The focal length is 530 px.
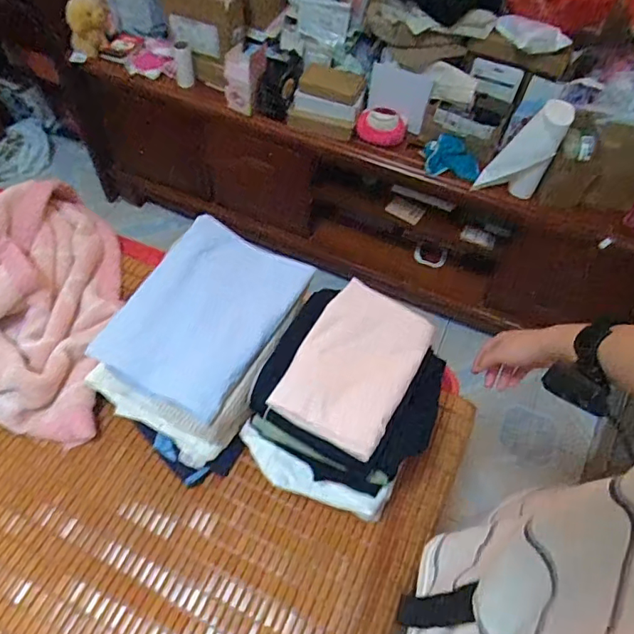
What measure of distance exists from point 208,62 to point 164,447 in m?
0.928

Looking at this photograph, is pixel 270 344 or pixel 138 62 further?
pixel 138 62

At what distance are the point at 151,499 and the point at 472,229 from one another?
1.005 m

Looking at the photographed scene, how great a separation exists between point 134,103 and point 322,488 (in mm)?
1237

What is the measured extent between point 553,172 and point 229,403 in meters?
0.826

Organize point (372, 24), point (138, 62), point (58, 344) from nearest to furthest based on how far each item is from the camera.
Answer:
point (58, 344) < point (372, 24) < point (138, 62)

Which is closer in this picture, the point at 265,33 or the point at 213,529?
the point at 213,529

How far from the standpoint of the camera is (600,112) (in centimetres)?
107.6

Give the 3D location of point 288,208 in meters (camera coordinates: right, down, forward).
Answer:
(-0.089, -0.338, 1.617)

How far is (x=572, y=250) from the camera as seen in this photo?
1189mm

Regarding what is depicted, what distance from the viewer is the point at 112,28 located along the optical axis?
1.362m

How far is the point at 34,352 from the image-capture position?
3.130 feet

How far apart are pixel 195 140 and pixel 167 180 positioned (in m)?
0.280

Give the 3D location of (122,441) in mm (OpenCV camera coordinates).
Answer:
(-327, 209, 886)

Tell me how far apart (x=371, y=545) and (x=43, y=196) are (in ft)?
3.088

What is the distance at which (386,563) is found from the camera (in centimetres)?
81.4

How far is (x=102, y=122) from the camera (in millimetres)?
1615

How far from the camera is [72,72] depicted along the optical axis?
146.7 centimetres

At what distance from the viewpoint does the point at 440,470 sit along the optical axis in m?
0.892

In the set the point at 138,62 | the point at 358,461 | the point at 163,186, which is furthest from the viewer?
the point at 163,186

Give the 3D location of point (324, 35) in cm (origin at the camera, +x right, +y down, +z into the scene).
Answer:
(1.9, -68.7, 125.7)

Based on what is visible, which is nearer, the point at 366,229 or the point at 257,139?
the point at 257,139

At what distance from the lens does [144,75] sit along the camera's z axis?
1367 millimetres
